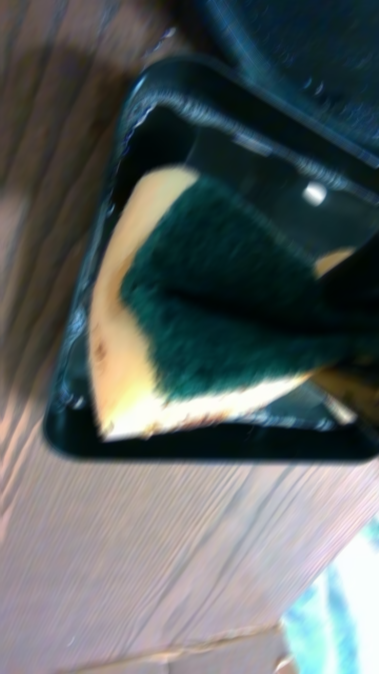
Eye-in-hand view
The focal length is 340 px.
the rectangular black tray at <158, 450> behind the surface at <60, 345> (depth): 5.1 centimeters
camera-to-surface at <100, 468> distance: 25.2 centimeters
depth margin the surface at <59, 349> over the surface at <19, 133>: 5.4 centimeters
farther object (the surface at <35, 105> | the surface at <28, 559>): The surface at <28, 559>
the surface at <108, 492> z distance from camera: 26.8 centimeters
